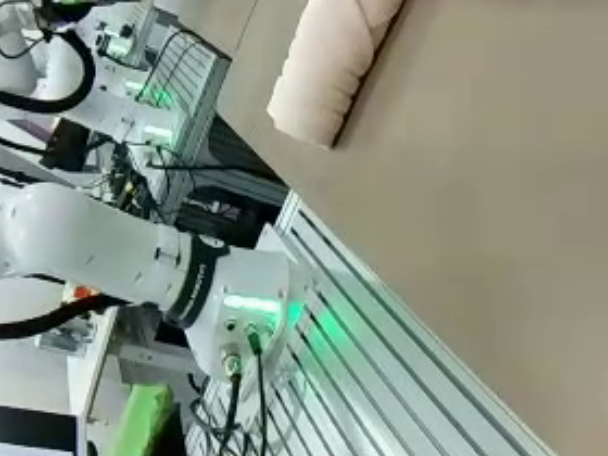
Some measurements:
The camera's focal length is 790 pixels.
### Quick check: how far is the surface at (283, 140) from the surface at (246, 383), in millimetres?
~379 millimetres

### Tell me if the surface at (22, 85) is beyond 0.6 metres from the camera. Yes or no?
yes

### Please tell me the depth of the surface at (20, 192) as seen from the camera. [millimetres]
It's 944 millimetres away.

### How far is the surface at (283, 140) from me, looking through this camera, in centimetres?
Close to 87.4 centimetres.

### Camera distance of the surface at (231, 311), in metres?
The depth is 1.049 metres.

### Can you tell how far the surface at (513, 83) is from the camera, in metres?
About 0.506 metres from the camera.

